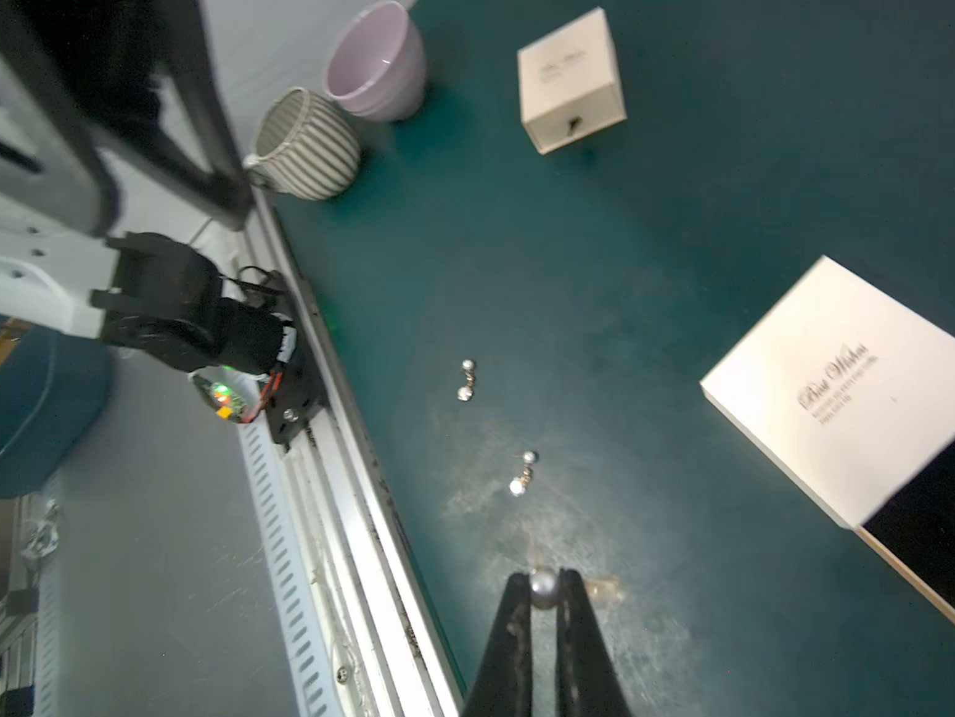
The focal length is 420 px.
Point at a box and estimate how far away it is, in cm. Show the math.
Position in the image: (571, 88)
Edges: (549, 34), (591, 132)
Apparent size = sqrt((591 - 549)^2 + (132 - 34)^2) = 107 px
True size ≈ 9.2 cm
Distance = focal length * true size / apparent size = 420 * 9.2 / 107 = 36.1 cm
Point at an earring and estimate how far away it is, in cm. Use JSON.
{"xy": [468, 363], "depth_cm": 34.3}
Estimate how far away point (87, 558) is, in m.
0.50
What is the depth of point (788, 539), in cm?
22.8
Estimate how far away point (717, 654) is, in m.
0.23
